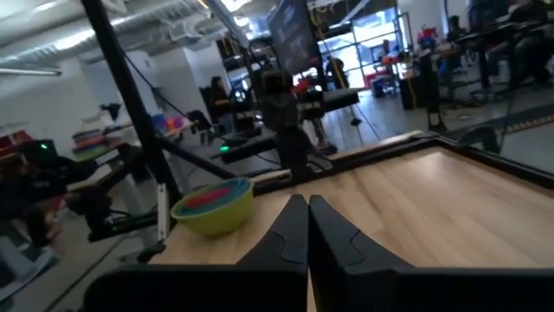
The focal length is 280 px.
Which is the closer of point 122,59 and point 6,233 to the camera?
point 122,59

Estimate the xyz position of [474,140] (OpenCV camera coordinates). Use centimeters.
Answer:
(44.6, -3.8, 63.7)

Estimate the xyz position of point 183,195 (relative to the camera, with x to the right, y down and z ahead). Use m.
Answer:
(-0.263, 0.104, 0.776)

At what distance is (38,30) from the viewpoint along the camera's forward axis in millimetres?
3624

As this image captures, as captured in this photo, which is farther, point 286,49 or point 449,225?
point 286,49

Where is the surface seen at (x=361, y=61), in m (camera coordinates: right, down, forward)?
(1.373, -1.595, 4.697)

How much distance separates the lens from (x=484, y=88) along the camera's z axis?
12.337 feet

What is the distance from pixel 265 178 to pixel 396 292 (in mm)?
801

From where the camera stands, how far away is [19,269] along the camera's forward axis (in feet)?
4.854

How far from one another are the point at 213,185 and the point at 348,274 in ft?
2.168

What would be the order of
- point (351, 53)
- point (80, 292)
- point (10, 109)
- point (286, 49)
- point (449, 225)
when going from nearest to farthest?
point (449, 225), point (286, 49), point (80, 292), point (10, 109), point (351, 53)

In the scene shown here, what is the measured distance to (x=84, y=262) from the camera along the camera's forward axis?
2430 millimetres

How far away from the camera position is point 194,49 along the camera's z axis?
16.258ft

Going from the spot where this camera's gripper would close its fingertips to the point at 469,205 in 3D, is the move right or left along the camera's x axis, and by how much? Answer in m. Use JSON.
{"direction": "right", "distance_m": 0.296}

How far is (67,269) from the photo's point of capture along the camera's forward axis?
2374 mm

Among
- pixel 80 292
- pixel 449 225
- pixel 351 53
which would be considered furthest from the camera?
pixel 351 53

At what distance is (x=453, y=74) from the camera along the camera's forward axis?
394.5 cm

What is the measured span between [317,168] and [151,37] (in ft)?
16.668

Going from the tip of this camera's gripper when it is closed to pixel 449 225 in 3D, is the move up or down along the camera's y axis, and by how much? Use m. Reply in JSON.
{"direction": "down", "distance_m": 0.084}

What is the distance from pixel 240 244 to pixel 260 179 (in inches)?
12.46

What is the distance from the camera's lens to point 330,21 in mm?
4614

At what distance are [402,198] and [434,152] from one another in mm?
241

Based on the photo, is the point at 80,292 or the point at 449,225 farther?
the point at 80,292

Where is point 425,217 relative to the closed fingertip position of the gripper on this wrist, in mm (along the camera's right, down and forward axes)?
(228, 79, 349)

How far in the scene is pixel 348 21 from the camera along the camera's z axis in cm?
460.8

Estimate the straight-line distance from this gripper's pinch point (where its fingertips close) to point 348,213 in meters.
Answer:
0.459

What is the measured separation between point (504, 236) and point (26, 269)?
6.816ft
